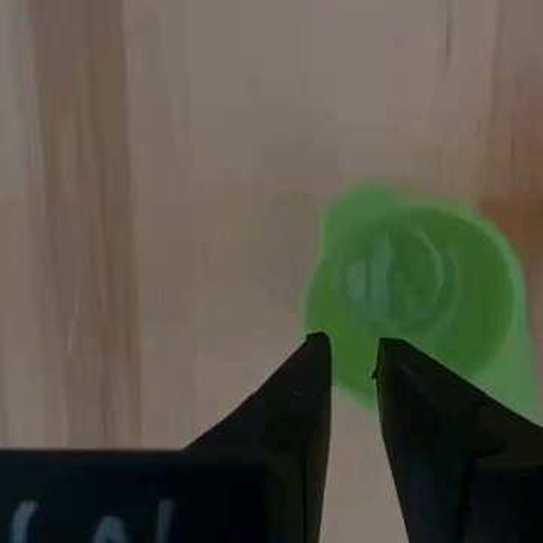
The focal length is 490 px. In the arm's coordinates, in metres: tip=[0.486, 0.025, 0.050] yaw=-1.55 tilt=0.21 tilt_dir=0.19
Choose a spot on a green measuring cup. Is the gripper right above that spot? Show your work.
Green measuring cup: at (424, 294)
Where the gripper would land: (355, 319)
Offset right in the picture ≈ 0.022 m
Offset up in the picture ≈ 0.007 m
Picture right, in the arm's axes = (cos(yaw), sin(yaw)) = (cos(-1.55), sin(-1.55)) = (0.021, -1.000)
Picture up, in the arm's axes = (-sin(yaw), cos(yaw)) = (1.000, 0.021)
Move = offset right × picture right + offset up × picture up = 0.022 × (0.021, -1.000) + 0.007 × (1.000, 0.021) = (0.007, -0.022) m
Target = tip + move = (0.486, 0.025) + (0.007, -0.022) = (0.493, 0.003) m
Distance to move = √(0.007² + (-0.022)²) = 0.023 m
Lined up (within 0.02 m)? 0.023 ≥ 0.02, so no
